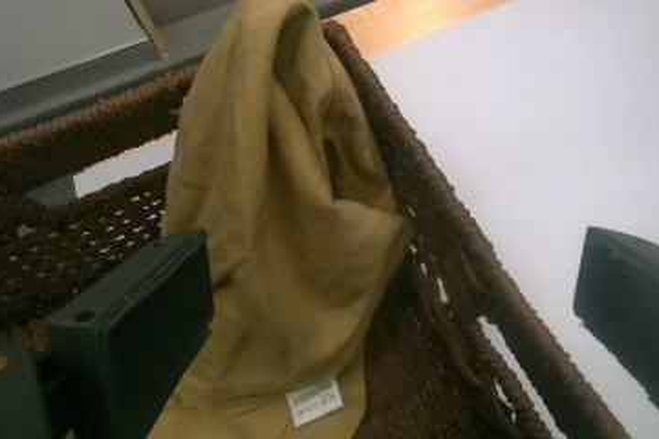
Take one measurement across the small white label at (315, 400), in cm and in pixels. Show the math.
Real size ≈ 2.6 cm
Endpoints: (290, 412), (339, 391)
Size in the image = √((339 − 290)² + (412 − 391)²) = 53 px
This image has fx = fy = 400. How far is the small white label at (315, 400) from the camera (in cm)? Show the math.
Distance = focal length × real size ÷ size in the image = 400 × 2.6 ÷ 53 = 19.6 cm
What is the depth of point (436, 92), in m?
0.335
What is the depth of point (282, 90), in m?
0.139
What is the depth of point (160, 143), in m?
0.326
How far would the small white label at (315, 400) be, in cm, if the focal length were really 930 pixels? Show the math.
Distance = focal length × real size ÷ size in the image = 930 × 2.6 ÷ 53 = 45.6 cm
